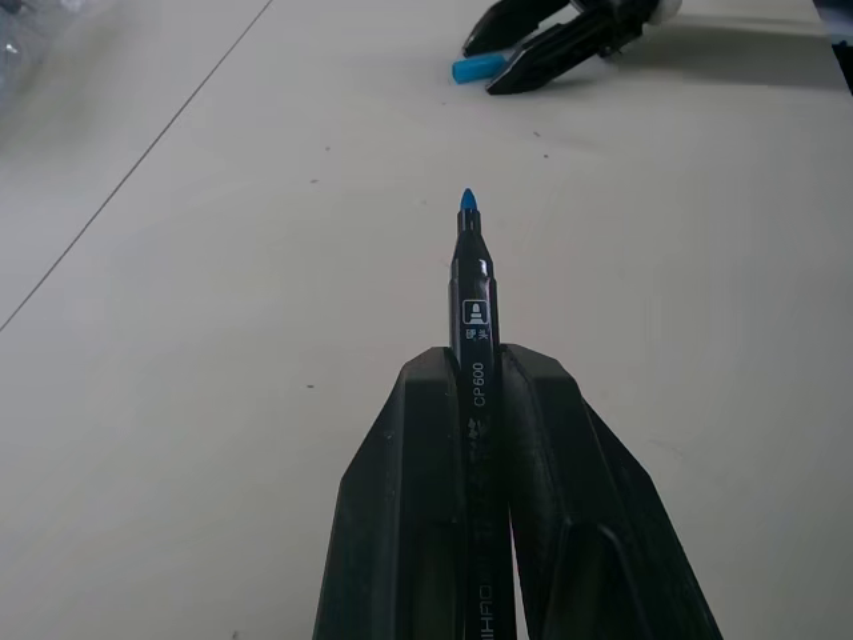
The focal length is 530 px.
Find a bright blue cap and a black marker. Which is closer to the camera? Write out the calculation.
Bright blue cap: pixel (481, 67), depth ≈ 30.8 cm
Black marker: pixel (489, 606), depth ≈ 7.2 cm
Compare the depths: 7.2 < 30.8
Closer to the camera: black marker
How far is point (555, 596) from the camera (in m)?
0.061
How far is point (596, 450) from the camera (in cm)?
6.6
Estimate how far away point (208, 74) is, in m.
0.336
